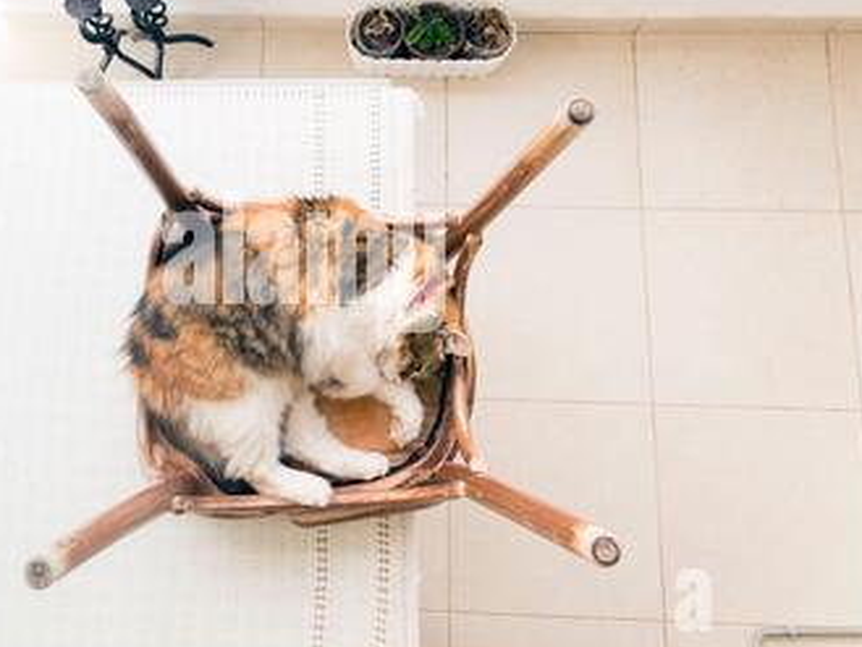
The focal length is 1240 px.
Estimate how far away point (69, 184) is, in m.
1.60
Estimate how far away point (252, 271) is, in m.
1.48
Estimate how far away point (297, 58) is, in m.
2.28
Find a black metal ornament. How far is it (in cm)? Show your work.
Location: (140, 19)
Edge pixels: (64, 1), (213, 45)
Apparent size = sqrt((213 - 64)^2 + (45 - 1)^2) = 155 px
Physical size: about 26.0 cm
Distance from the camera = focal length * physical size / apparent size = 1240 * 26.0 / 155 = 208.0 cm
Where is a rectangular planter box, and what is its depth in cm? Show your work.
Location: (428, 64)
Edge pixels: (349, 58), (512, 51)
Apparent size = sqrt((512 - 349)^2 + (58 - 51)^2) = 163 px
Physical size: about 28.6 cm
Distance from the camera = focal length * physical size / apparent size = 1240 * 28.6 / 163 = 217.6 cm
